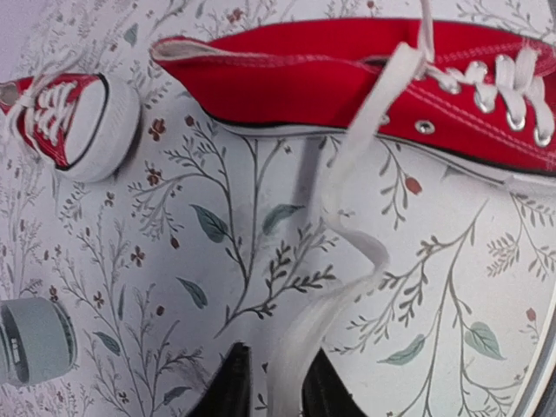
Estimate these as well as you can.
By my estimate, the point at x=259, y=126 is 15 cm from the camera.
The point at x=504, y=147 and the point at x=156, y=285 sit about 21 cm from each other.
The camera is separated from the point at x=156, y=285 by 19 cm.
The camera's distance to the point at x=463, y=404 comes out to 12 cm.
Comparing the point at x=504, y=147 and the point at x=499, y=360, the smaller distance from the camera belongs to the point at x=504, y=147.
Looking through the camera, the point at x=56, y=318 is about 20 cm away.
